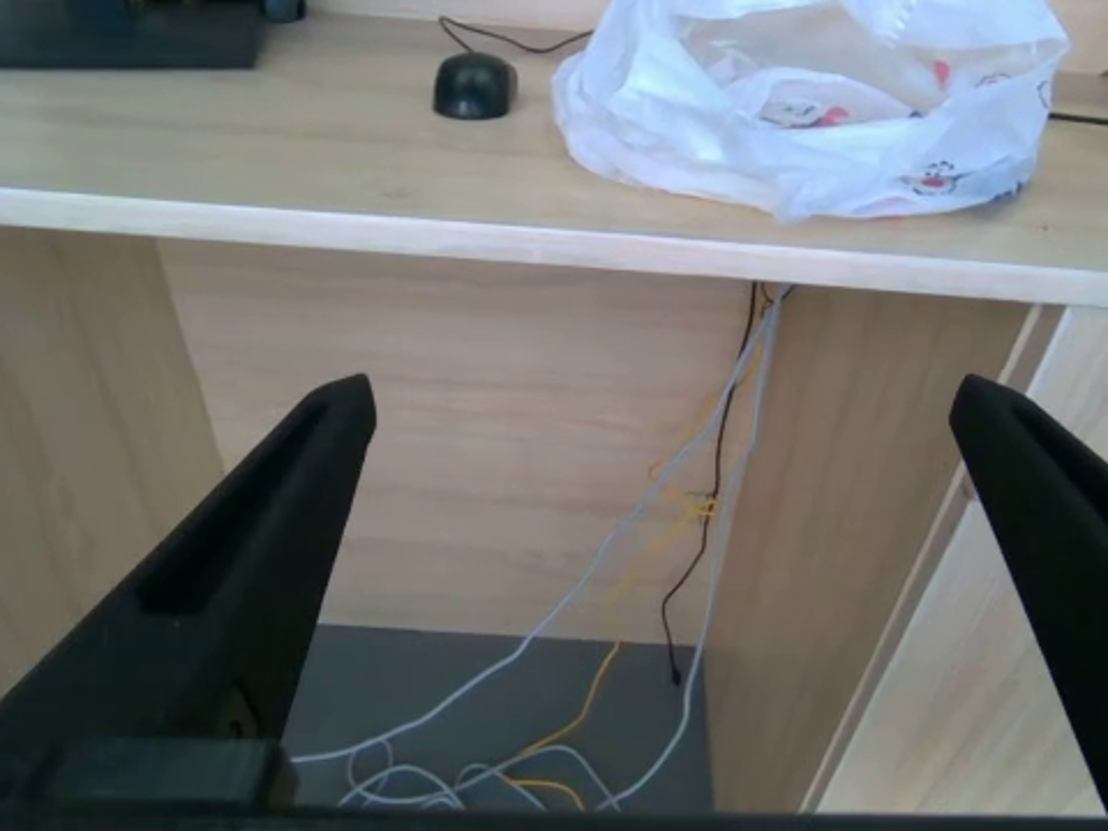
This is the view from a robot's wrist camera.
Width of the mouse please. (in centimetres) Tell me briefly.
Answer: Close to 5.4 centimeters.
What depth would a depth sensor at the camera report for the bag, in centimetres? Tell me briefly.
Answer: Depth: 49.3 centimeters.
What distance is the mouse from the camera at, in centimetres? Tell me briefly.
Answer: Estimated at 49.6 centimeters.
